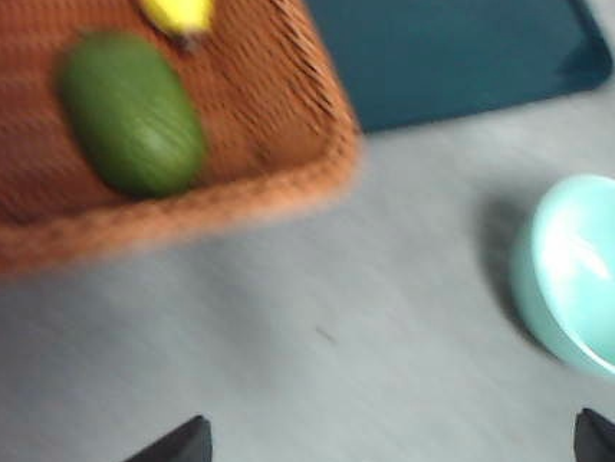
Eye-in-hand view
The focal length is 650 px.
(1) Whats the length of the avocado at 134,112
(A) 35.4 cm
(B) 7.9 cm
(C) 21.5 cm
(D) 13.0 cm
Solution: B
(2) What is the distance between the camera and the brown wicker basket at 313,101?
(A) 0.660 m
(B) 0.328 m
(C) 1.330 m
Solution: B
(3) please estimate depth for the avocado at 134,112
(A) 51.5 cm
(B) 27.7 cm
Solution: B
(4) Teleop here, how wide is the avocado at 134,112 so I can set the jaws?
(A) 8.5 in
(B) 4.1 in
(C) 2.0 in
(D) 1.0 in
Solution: C
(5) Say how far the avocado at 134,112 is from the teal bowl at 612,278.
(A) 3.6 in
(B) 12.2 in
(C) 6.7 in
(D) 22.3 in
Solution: B
